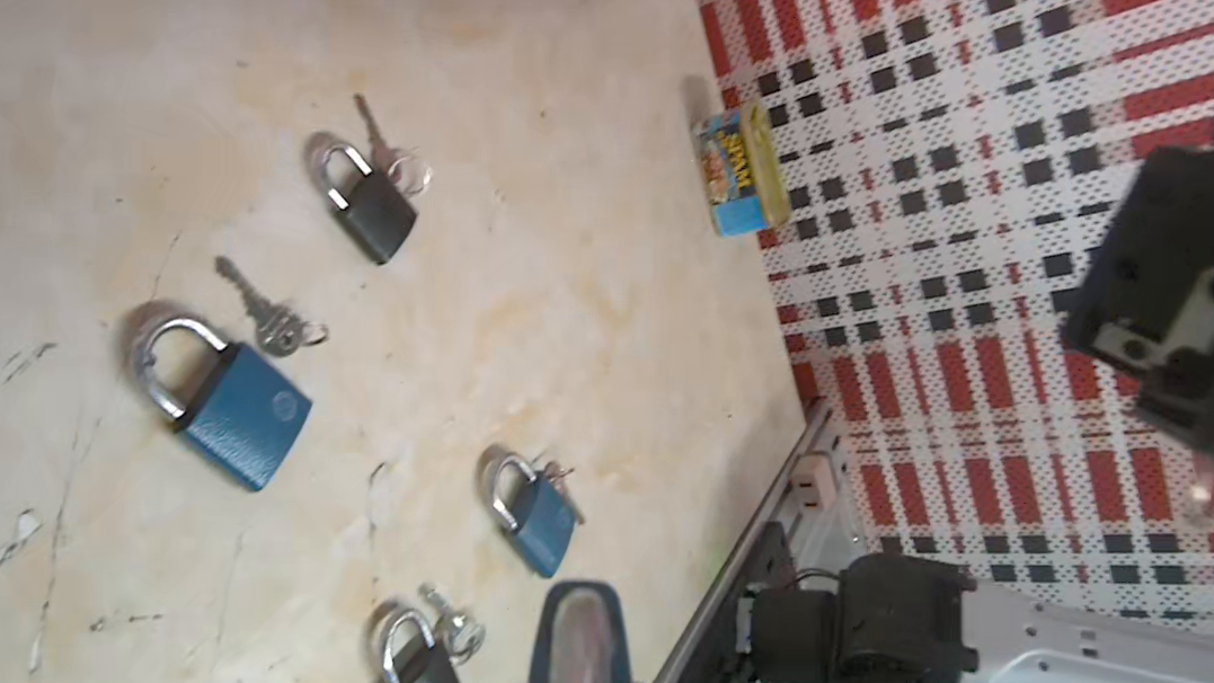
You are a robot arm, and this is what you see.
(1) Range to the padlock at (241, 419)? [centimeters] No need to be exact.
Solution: ~26 cm
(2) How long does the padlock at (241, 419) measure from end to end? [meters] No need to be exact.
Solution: ~0.06 m
